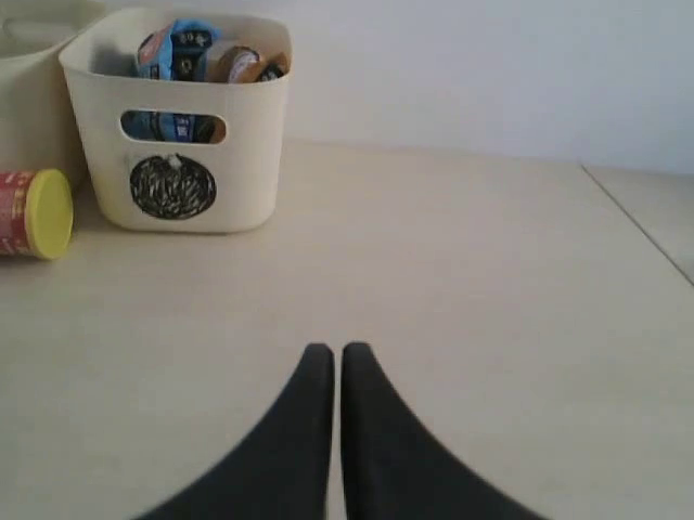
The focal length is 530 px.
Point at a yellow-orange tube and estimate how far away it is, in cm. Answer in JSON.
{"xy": [33, 212], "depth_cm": 39.5}
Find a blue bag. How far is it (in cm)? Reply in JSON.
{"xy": [179, 49], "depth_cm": 51.1}
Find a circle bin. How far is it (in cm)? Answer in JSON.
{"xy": [179, 124], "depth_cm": 45.6}
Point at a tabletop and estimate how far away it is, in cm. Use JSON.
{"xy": [643, 224], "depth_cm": 58.7}
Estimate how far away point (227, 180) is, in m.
0.448
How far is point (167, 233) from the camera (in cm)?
48.1
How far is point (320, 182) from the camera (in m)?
0.594
